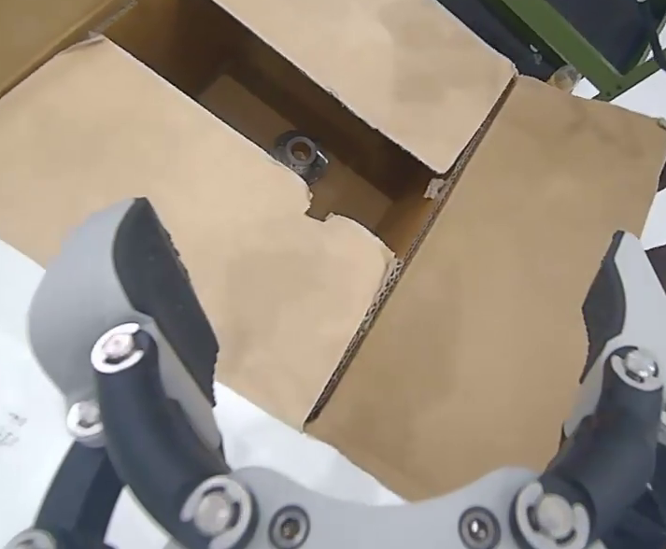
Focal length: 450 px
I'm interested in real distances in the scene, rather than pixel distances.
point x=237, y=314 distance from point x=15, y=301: 22.6cm
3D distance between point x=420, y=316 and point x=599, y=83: 84.7cm
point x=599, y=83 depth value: 81.2cm
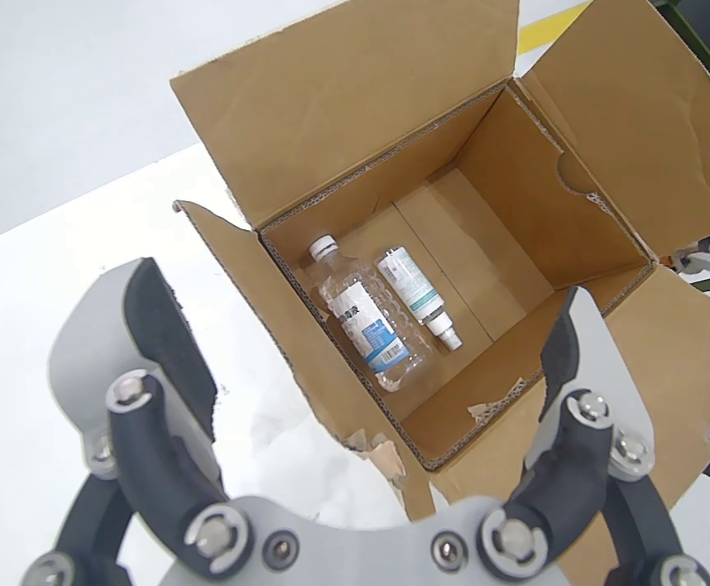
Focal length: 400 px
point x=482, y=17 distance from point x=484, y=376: 33.6cm
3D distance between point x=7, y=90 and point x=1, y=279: 102.5cm
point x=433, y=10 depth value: 28.9cm
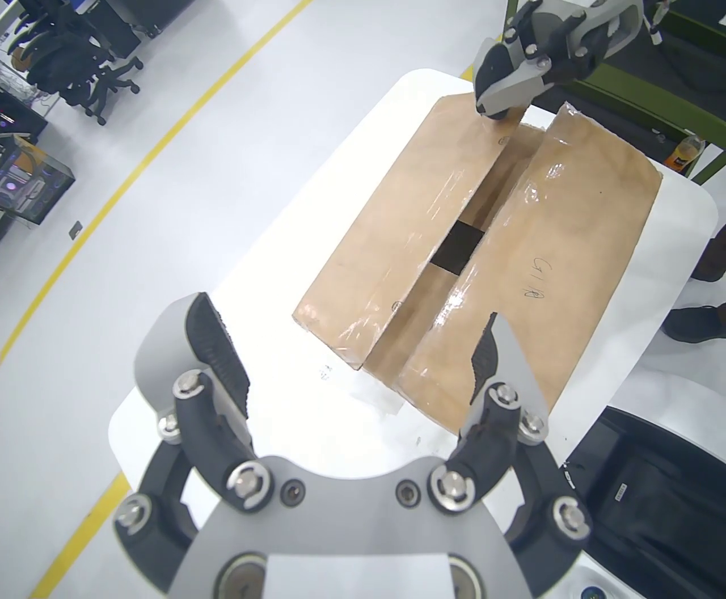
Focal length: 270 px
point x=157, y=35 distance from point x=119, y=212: 206.6cm
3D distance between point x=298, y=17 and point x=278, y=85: 70.8cm
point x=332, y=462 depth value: 39.2cm
